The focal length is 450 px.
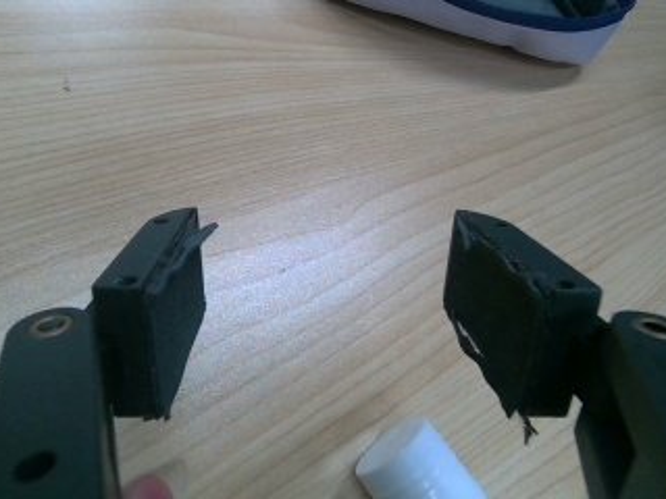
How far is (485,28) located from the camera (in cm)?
26.2

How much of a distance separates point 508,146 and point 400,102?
0.066m

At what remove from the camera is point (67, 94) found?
15.6 centimetres

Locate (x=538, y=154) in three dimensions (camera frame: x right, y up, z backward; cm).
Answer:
(11.2, 5.2, -25.8)

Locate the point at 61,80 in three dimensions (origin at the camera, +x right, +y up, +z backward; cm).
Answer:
(-10.0, 6.2, -15.8)

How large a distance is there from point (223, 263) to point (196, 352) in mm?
32

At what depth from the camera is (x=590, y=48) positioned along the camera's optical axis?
300 mm

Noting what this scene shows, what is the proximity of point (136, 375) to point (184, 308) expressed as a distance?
1.8cm

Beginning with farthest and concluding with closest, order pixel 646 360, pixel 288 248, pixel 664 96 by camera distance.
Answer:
pixel 664 96 → pixel 288 248 → pixel 646 360

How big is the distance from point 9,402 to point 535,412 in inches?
3.29

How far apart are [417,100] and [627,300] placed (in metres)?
0.141

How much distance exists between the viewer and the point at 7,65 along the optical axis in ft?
0.496

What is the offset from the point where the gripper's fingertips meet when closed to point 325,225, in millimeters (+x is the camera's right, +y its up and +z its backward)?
(1, 5, -67)

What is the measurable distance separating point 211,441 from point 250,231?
70mm

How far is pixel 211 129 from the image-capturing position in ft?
0.571

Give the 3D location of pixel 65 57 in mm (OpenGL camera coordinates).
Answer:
(-102, 73, -163)

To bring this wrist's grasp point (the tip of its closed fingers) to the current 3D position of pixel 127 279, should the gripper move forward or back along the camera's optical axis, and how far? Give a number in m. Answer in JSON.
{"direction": "back", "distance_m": 0.035}

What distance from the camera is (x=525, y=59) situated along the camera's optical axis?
0.309 metres

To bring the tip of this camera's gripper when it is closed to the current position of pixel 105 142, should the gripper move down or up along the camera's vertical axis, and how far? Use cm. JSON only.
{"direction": "up", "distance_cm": 3.3}

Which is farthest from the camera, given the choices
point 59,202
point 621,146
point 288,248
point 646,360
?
point 621,146

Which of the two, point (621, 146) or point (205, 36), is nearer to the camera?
point (205, 36)

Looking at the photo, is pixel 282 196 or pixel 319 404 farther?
pixel 282 196

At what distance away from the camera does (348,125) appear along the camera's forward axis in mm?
207

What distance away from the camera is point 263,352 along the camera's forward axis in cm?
14.1

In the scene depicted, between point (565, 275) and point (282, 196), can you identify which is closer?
point (565, 275)

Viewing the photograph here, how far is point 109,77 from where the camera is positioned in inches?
6.56

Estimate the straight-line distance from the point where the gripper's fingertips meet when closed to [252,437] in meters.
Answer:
0.065
